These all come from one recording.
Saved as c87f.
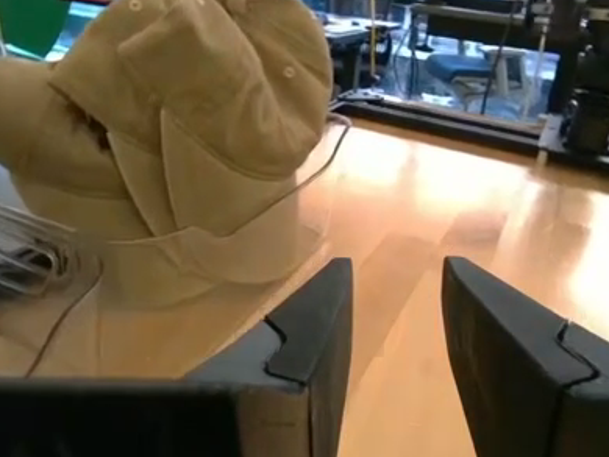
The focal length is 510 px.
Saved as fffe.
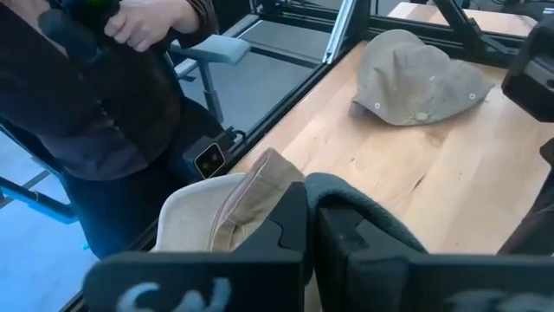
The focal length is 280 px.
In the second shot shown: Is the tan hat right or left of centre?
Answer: right
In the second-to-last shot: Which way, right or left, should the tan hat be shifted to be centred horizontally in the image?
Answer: right
